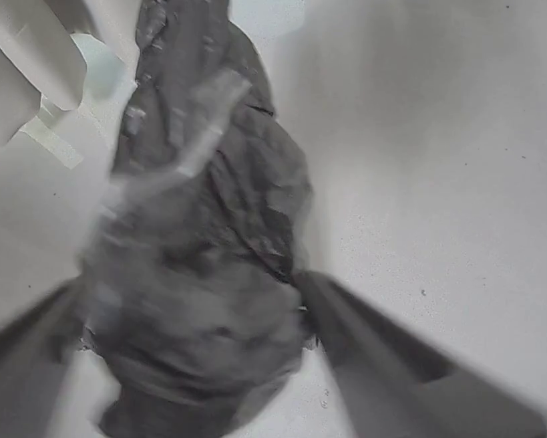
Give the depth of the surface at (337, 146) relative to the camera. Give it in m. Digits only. 0.235
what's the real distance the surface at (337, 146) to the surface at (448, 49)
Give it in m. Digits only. 0.133
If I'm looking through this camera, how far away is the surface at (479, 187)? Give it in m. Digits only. 0.217
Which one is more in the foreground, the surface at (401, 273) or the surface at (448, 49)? surface at (401, 273)
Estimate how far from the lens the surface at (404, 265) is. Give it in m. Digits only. 0.207
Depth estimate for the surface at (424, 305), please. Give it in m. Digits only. 0.200
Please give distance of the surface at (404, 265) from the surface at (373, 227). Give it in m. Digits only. 0.029
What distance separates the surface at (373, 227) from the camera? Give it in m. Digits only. 0.216
